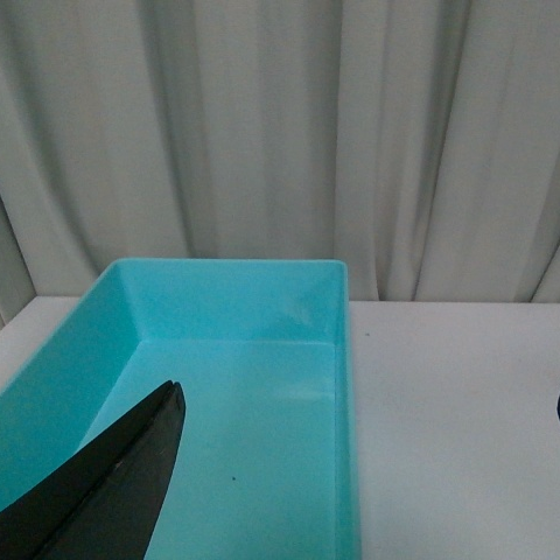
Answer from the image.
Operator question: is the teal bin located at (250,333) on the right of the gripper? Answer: nope
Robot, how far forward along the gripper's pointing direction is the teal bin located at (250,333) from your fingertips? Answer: 35.1 cm
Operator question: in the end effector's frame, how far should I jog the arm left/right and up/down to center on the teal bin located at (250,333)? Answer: left 8.8 cm, down 23.8 cm
